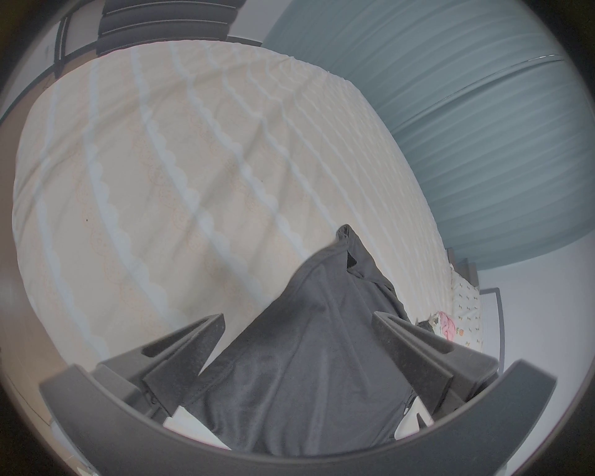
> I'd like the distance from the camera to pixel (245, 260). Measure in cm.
16.2 cm
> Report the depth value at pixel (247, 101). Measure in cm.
21.8 cm
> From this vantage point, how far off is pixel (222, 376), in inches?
4.4 in
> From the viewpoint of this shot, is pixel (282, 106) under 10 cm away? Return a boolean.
False
